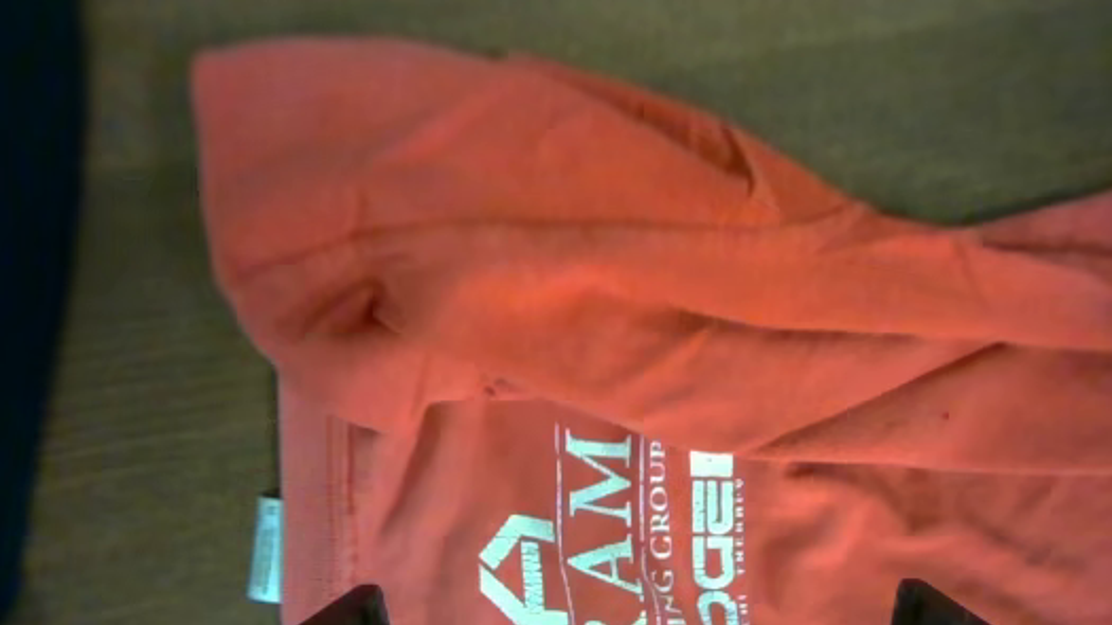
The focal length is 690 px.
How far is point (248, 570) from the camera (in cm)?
23.0
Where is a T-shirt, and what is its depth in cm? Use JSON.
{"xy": [689, 399], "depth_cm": 23.5}
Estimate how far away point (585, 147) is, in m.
0.222
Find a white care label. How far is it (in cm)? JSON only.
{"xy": [265, 577], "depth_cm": 22.9}
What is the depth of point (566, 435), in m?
0.238
